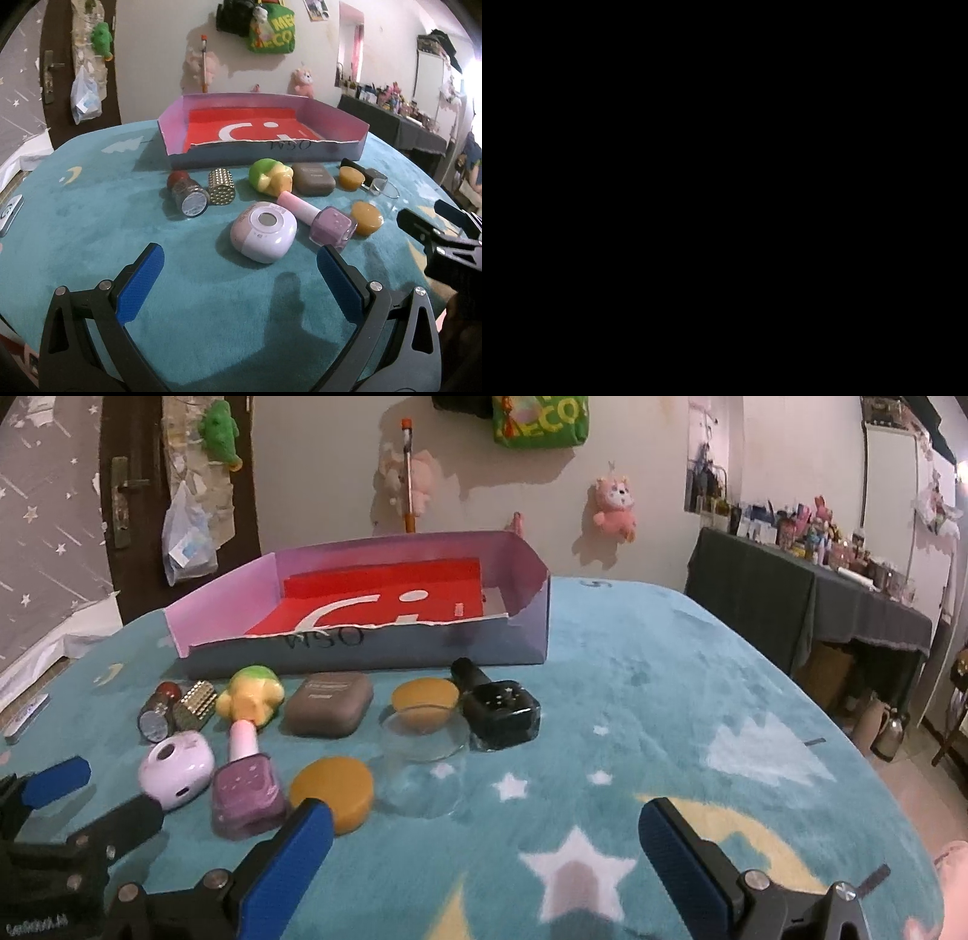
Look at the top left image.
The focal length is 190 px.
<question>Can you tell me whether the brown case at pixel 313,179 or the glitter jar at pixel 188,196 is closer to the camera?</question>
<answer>the glitter jar</answer>
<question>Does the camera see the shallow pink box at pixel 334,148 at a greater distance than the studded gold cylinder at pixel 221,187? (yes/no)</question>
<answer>yes</answer>
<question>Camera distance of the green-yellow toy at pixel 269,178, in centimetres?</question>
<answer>17.8 centimetres</answer>
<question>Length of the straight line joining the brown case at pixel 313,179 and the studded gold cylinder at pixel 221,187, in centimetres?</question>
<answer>10.0 centimetres</answer>
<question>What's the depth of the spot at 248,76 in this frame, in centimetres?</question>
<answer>115.6 centimetres</answer>
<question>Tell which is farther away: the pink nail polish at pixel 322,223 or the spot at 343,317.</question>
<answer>the pink nail polish at pixel 322,223</answer>
